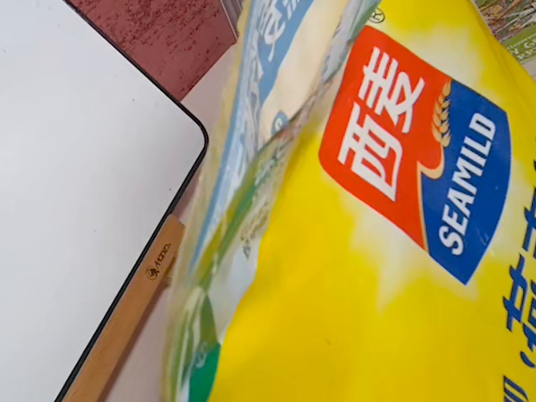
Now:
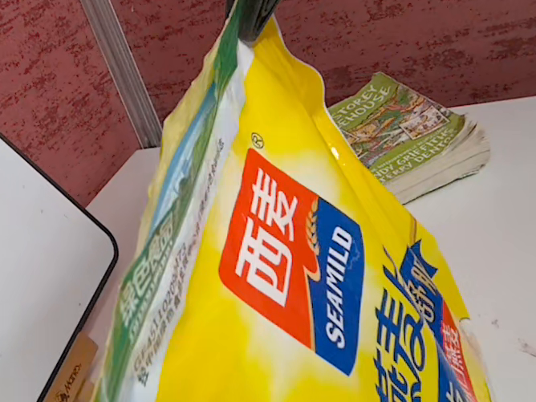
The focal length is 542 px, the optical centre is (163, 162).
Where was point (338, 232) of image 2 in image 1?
moved
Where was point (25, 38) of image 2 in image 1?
out of view
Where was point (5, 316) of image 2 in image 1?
[100, 196]
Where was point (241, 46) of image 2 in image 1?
moved
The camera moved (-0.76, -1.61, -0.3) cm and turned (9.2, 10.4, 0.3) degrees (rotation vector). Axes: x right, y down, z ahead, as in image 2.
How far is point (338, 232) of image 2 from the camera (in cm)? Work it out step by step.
In image 1: it moved, so can't triangulate
Depth: about 21.7 cm
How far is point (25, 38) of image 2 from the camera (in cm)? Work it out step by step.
In image 1: out of view, so can't triangulate
Depth: about 75.9 cm
